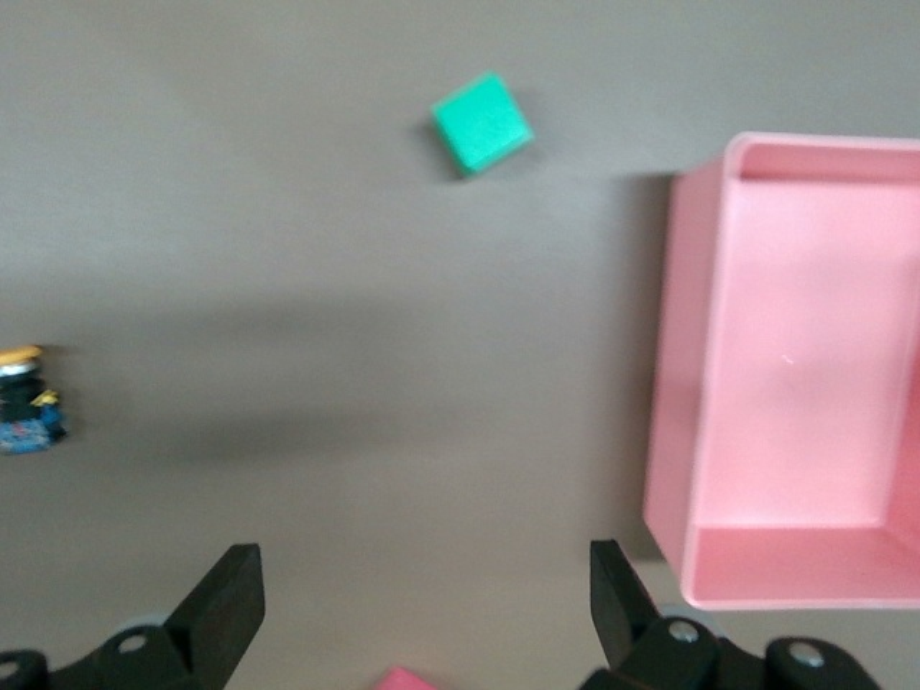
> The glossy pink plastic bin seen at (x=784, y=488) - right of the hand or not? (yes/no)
yes
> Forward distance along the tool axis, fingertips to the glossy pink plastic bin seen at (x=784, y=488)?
30.9 cm
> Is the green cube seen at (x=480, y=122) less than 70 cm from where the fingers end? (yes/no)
yes
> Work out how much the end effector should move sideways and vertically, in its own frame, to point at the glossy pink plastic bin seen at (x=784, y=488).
right 29.6 cm and down 10.1 cm
